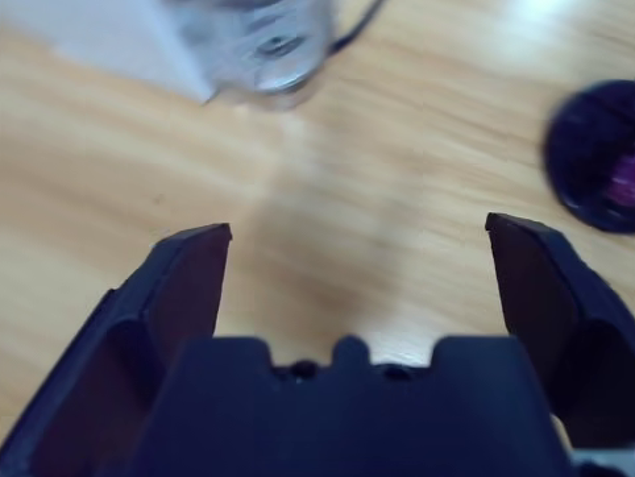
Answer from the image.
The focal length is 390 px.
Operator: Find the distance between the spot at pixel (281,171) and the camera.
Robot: 27 cm or so.
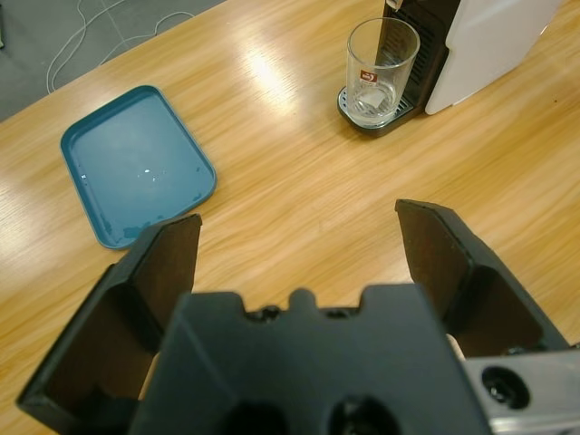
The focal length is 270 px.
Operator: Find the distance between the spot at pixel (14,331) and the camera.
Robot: 32 cm or so.
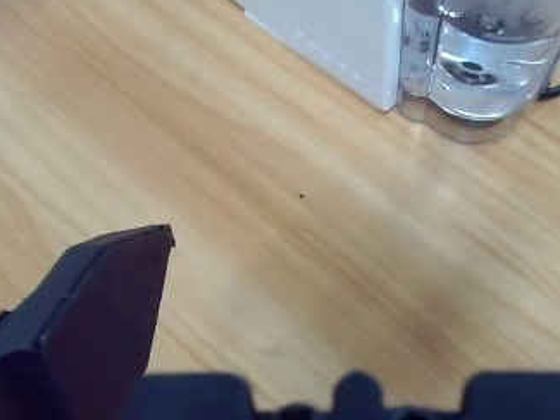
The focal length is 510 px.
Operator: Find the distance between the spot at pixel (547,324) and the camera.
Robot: 25 cm or so.
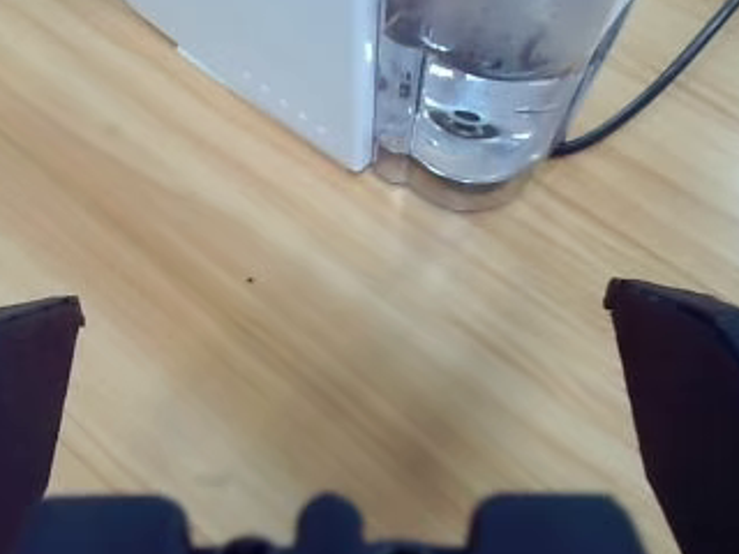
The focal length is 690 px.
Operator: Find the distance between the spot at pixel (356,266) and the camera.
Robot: 32 cm or so.
